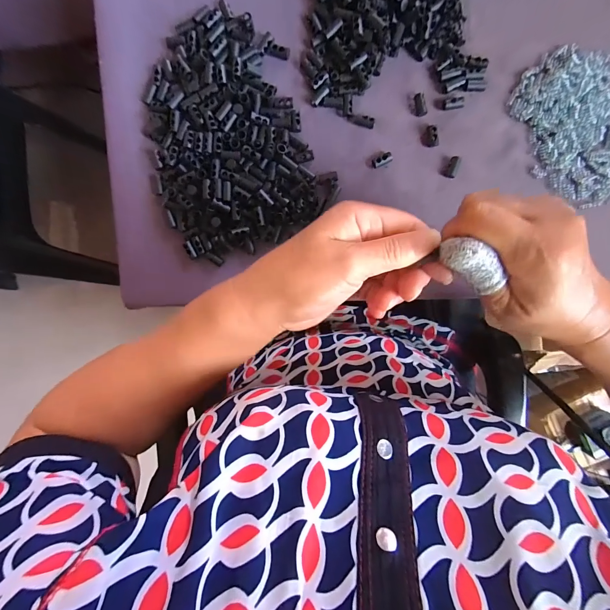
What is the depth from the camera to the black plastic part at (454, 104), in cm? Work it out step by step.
Opposite edges: (441, 103), (464, 103)
Real span across the view: about 2.1 cm
Span in the image = 464 - 441 = 23 px
Focal length: about 310 px
Distance from the camera = focal length * real span / span in the image = 310 * 2.1 / 23 = 28.3 cm
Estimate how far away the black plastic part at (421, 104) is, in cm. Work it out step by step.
Opposite edges: (417, 92), (422, 116)
Real span across the view: about 2.3 cm
Span in the image = sqrt((422 - 417)^2 + (116 - 92)^2) = 25 px
Distance from the camera = focal length * real span / span in the image = 310 * 2.3 / 25 = 28.5 cm
